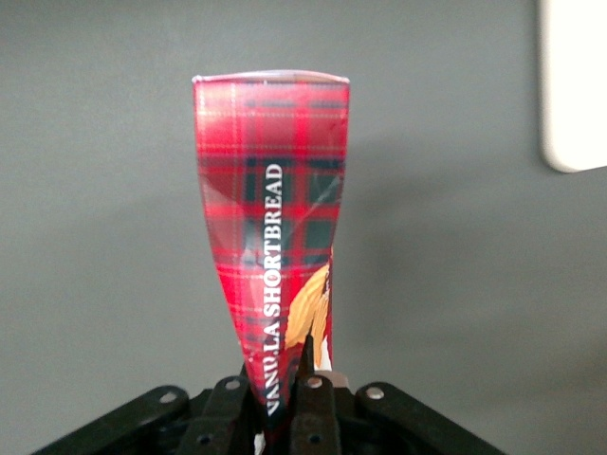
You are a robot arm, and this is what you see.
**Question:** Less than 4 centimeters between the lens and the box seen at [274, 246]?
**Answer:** nope

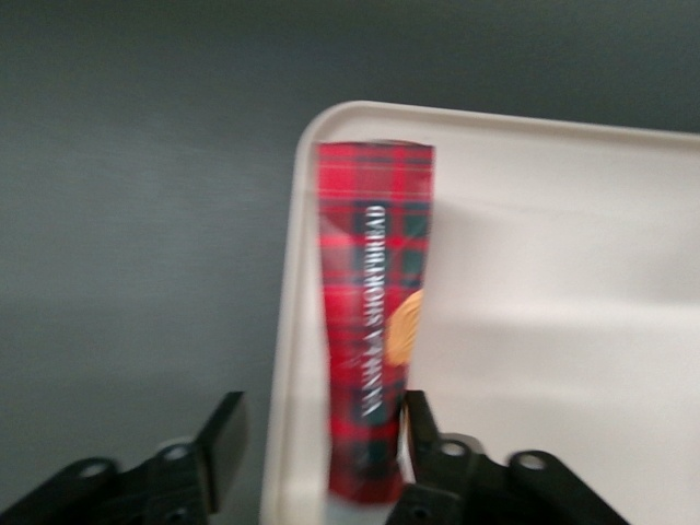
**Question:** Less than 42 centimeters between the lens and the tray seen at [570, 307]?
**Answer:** yep

